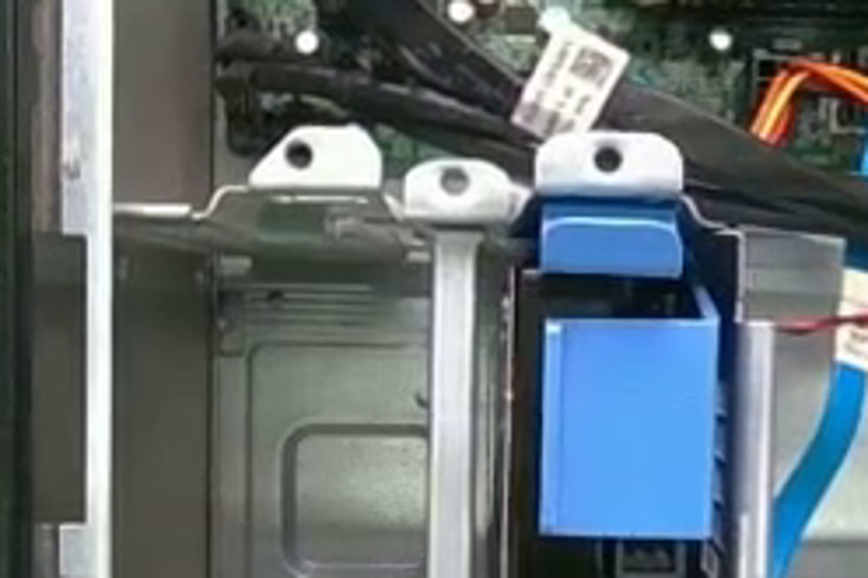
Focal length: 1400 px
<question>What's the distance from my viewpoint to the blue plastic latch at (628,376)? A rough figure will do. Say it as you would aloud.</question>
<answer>one hundred sixty-six millimetres</answer>
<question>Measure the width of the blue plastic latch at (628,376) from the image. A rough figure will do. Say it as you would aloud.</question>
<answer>twenty-one millimetres</answer>
